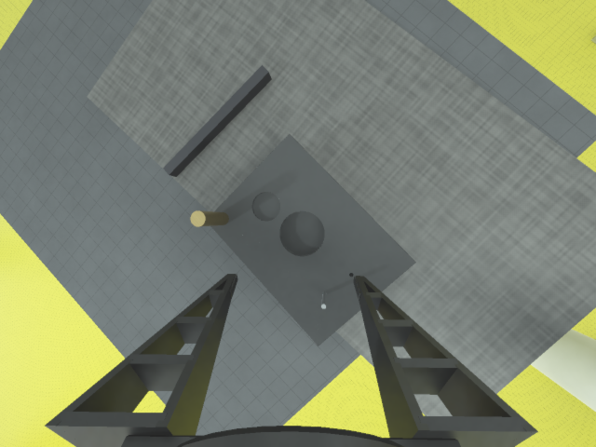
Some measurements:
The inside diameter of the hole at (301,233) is 4.6 centimetres.
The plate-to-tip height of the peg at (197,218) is 4.5 centimetres.
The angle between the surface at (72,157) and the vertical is 90°.
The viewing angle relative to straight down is 8°.
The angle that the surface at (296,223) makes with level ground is 0°.
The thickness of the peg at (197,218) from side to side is 1.4 centimetres.
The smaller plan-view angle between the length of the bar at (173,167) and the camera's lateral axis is 42°.
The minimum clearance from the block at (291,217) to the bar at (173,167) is 9.6 centimetres.
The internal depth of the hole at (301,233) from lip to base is 0.9 centimetres.
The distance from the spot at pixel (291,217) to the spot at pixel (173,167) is 18.5 centimetres.
